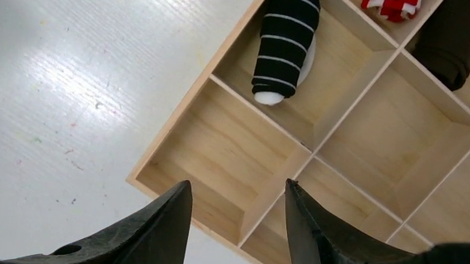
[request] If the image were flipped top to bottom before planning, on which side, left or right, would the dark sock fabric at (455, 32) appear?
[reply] right
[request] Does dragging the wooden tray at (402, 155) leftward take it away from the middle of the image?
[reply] no
